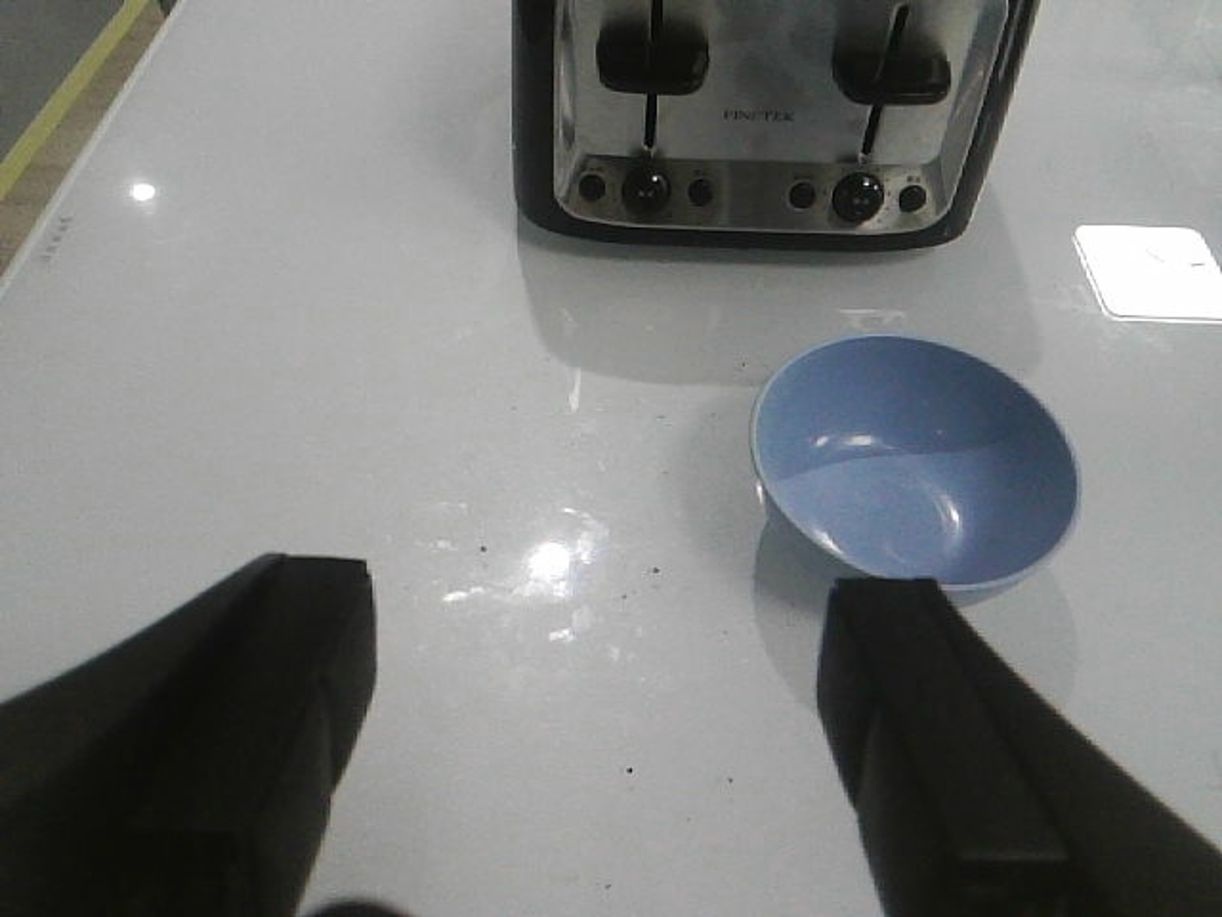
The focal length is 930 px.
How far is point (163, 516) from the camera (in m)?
0.429
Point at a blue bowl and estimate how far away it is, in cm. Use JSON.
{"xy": [902, 449], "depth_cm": 44.7}
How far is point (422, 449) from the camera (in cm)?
45.6
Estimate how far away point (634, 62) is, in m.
0.450
